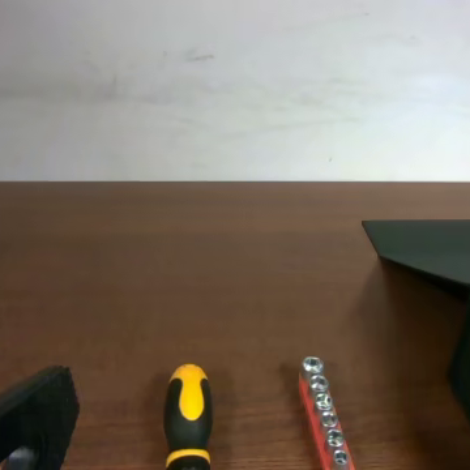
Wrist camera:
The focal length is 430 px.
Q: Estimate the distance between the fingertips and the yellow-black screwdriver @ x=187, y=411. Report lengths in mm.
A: The Euclidean distance from the gripper fingertips to the yellow-black screwdriver @ x=187, y=411 is 185 mm.
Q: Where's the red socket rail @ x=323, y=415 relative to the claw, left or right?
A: In this image, the red socket rail @ x=323, y=415 sits on the gripper's right.
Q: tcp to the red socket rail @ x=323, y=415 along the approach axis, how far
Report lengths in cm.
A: In the pointing direction, the distance still to close between the jaws and the red socket rail @ x=323, y=415 is 11.8 cm.
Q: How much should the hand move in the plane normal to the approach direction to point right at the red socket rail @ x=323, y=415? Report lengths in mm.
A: The alignment correction needed for the red socket rail @ x=323, y=415 in the tool frame is 27 mm to the right and 145 mm down.
